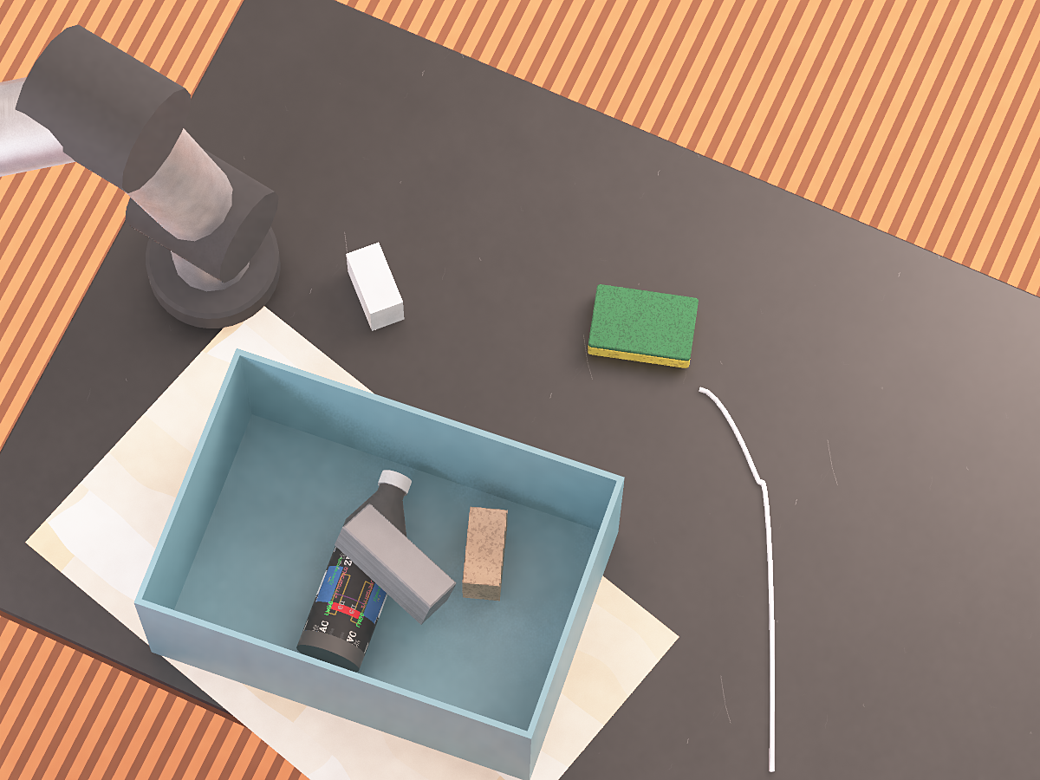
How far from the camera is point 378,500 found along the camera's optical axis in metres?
3.204

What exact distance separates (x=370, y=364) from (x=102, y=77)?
62.8 centimetres

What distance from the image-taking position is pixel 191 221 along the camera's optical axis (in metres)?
3.081

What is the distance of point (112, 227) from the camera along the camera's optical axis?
429.2cm

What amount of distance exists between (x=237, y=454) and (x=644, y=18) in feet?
4.346

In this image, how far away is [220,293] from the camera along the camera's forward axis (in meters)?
3.293

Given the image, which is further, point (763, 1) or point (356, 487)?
point (763, 1)

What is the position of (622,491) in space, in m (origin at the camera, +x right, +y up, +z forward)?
(0.095, -0.094, 3.129)

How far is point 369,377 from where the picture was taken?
3.303 meters

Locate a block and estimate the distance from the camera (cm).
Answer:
(375, 286), 328.5 cm

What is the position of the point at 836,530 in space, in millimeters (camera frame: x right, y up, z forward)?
(305, -136, 3254)

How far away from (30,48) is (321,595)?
4.706ft

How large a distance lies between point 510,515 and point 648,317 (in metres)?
0.238

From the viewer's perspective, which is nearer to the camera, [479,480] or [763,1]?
[479,480]

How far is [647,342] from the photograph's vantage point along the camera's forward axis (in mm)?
3289

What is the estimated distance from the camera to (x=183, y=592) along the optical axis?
322.4 cm

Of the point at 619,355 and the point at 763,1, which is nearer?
the point at 619,355

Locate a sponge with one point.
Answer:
(642, 326)

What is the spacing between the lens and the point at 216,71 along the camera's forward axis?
341.3cm
